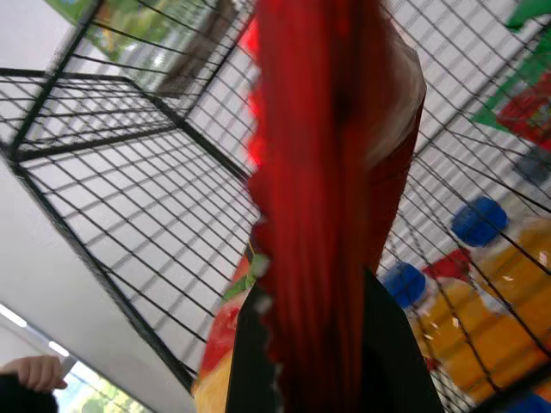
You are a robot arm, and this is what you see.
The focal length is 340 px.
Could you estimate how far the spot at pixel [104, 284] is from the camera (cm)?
13.8
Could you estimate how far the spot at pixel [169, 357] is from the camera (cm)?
12.7
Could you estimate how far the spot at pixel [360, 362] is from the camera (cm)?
5.9
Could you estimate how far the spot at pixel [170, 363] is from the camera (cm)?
12.6
